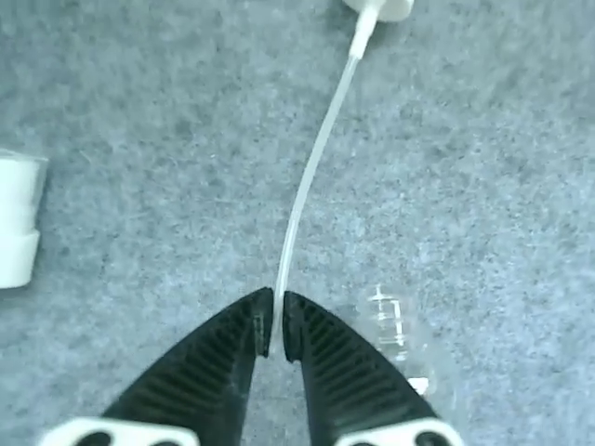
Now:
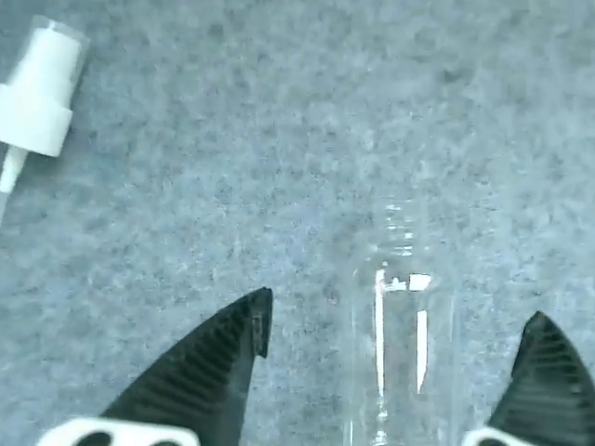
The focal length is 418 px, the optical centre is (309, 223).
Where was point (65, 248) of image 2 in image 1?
[50, 368]
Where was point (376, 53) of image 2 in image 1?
[359, 135]
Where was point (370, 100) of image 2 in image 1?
[356, 186]
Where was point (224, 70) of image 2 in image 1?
[195, 170]
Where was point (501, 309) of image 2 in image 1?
[519, 389]
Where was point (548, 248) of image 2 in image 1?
[565, 322]
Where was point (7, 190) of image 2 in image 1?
out of view
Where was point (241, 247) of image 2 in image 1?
hidden
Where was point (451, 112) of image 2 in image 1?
[446, 190]
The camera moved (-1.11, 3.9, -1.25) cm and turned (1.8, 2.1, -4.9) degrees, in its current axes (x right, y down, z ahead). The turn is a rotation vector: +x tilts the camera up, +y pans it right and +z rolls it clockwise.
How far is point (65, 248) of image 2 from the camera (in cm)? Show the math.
Same point in image 1: (50, 368)
Lens distortion: small
Corrected for the turn = (50, 368) rotated by (-1.8, -2.1, 4.9) degrees = (13, 362)
Parallax in y = 362 - 248 = 114 px
Pixels from centre = 362 - 223 = 139 px
Depth = (focal length × move down - pixels from centre × move ahead) / parallax = (418 × 3.9 - 139 × (-1.25)) / 114 = (1630.2 - (-173.75)) / 114 = 1803.95 / 114 = 15.8 cm
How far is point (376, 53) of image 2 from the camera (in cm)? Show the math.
Same point in image 1: (359, 135)
Lens distortion: small
Corrected for the turn = (359, 135) rotated by (-1.8, -2.1, 4.9) degrees = (350, 153)
Parallax in y = 153 - 53 = 100 px
Pixels from centre = 153 - 223 = -70 px
Depth = (focal length × move down - pixels from centre × move ahead) / parallax = (418 × 3.9 - (-70) × (-1.25)) / 100 = (1630.2 - 87.5) / 100 = 1542.7 / 100 = 15.4 cm
